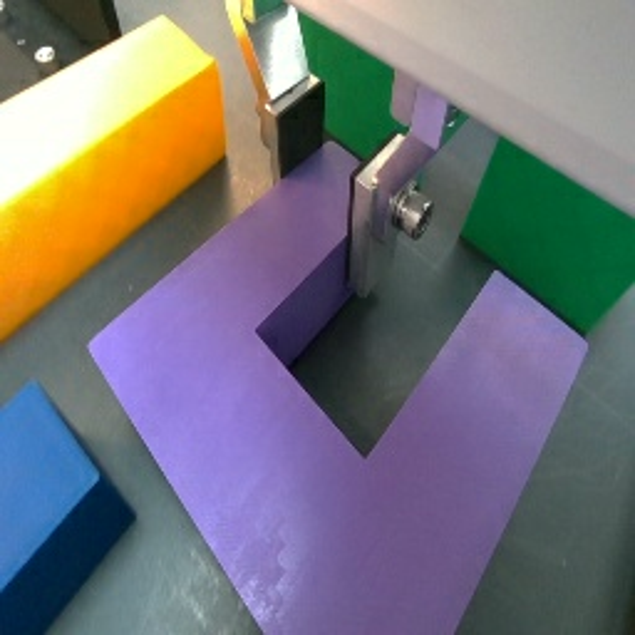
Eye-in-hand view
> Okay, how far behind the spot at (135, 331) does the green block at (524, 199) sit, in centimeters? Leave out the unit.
2.9
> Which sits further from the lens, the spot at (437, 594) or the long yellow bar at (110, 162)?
long yellow bar at (110, 162)
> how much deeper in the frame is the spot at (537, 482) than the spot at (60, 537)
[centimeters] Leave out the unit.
3.9
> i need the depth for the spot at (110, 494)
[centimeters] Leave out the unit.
10.0
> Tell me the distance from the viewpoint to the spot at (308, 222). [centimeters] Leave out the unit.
14.2
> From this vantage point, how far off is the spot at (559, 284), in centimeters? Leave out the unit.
15.4
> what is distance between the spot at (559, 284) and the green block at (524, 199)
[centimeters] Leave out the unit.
3.0
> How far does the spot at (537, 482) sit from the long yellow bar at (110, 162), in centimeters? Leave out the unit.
17.2
